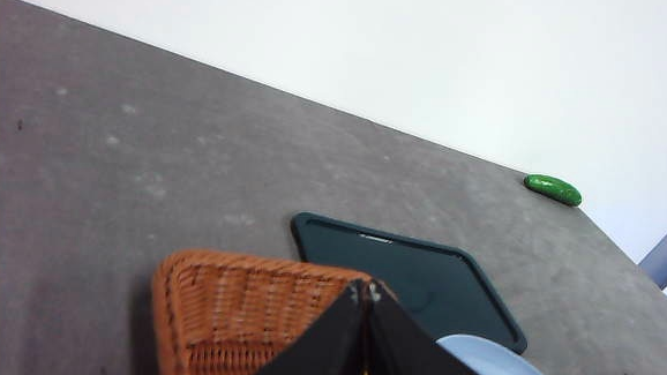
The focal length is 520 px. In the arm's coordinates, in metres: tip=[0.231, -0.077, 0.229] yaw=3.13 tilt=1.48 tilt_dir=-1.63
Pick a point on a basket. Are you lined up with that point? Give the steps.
Basket: at (237, 319)
Going straight down, the gripper lands: below the picture
Gap right in the picture ≈ -0.001 m
Gap up in the picture ≈ 0.194 m
Picture right, in the arm's axes = (cos(yaw), sin(yaw)) = (cos(3.13), sin(3.13)) = (-1.000, 0.012)
Picture up, in the arm's axes = (-sin(yaw), cos(yaw)) = (-0.012, -1.000)
Move = gap right * picture right + gap up * picture up = -0.001 * (-1.000, 0.012) + 0.194 * (-0.012, -1.000) = (-0.001, -0.194) m
Target = tip + move = (0.231, -0.077) + (-0.001, -0.194) = (0.230, -0.271) m
Length of the move = sqrt((-0.001)^2 + (-0.194)^2) = 0.194 m
Lined up (within 0.02 m)? 0.194 >= 0.02, so no
